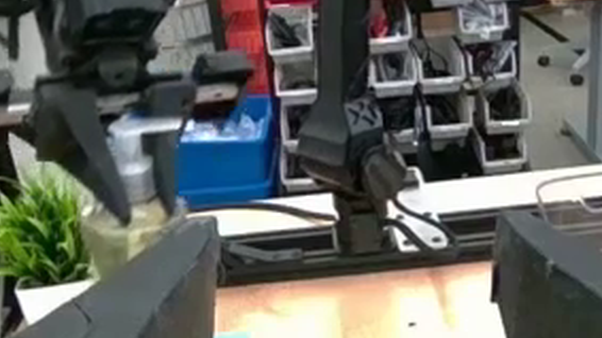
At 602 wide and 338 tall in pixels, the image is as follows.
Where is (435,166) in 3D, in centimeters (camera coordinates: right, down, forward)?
(48.2, -1.1, 249.5)

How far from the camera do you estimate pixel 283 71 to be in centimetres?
236.3

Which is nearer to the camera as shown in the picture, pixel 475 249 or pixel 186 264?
pixel 186 264

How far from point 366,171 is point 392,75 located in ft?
5.54

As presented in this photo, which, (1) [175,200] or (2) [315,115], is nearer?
(1) [175,200]

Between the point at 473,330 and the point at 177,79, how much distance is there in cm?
36.1

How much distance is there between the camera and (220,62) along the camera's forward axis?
0.44m

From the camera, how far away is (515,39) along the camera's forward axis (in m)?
2.28

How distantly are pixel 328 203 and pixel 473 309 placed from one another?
0.26 meters

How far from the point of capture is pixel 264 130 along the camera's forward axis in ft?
7.81

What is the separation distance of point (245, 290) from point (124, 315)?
0.66 meters

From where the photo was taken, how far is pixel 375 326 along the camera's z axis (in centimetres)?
64.2

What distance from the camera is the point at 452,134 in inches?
93.69

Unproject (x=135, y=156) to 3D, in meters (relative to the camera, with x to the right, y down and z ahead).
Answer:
(-0.097, -0.008, 0.398)

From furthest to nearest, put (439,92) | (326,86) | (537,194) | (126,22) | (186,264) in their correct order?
(439,92) > (537,194) > (326,86) > (126,22) > (186,264)

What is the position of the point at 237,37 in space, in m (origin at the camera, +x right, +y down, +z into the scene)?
(-0.256, -0.530, 2.707)

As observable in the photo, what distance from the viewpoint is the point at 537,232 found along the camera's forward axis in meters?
0.10

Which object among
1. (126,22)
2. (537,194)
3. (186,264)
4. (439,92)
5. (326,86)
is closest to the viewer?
(186,264)

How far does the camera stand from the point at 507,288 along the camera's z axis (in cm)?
10.1

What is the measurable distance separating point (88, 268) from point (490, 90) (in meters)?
1.91

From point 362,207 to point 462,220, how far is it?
0.12 metres

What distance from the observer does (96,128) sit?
385 millimetres

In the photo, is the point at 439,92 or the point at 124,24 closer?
the point at 124,24
